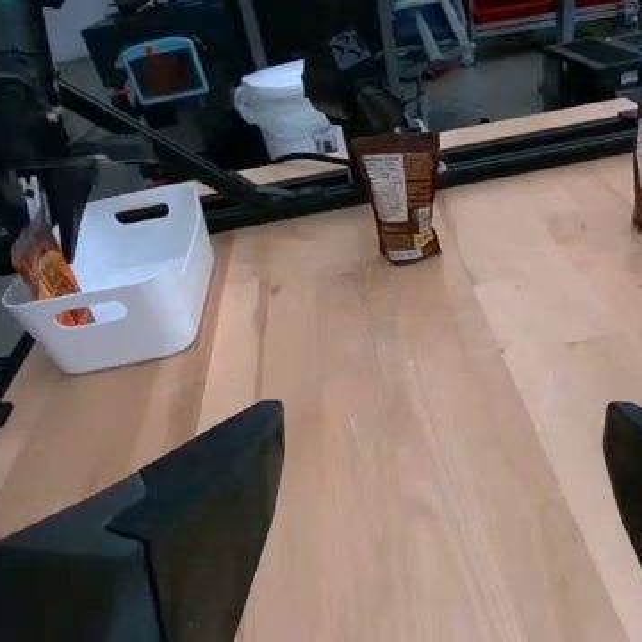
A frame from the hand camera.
Distance from the claw tips to the packet at (396, 157) is estimated at 16.8 inches.
